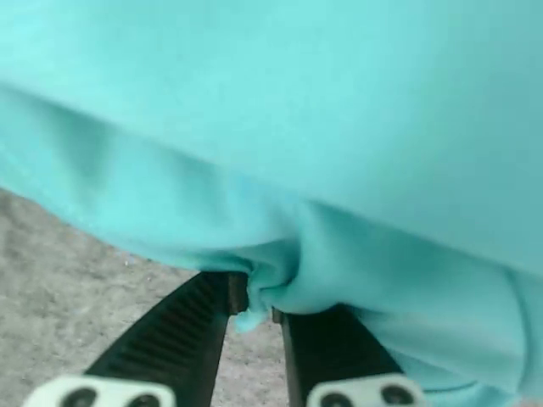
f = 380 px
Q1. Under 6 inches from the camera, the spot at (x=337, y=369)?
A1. Yes

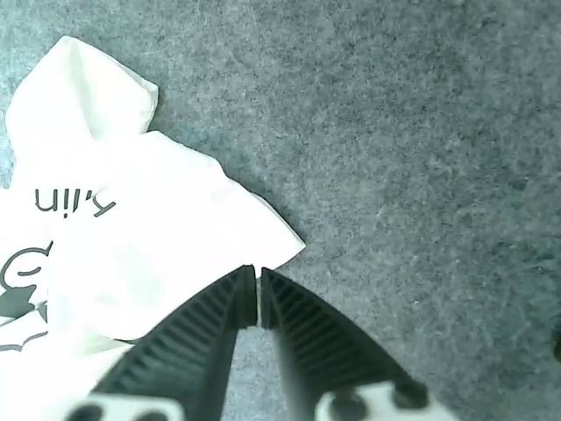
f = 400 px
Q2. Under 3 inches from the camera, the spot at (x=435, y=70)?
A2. No

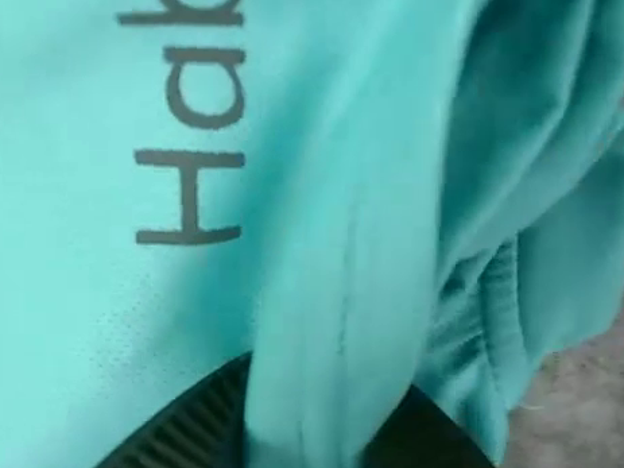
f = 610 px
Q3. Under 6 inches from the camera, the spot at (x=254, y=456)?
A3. Yes

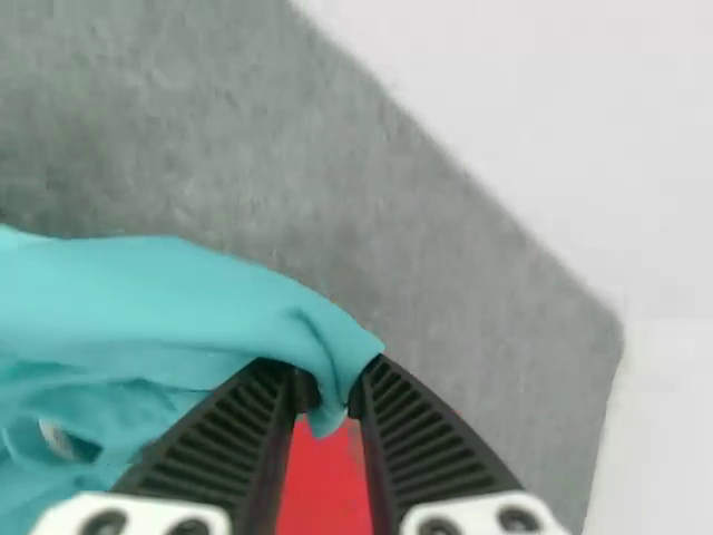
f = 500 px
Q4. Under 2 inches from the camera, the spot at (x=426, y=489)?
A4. No

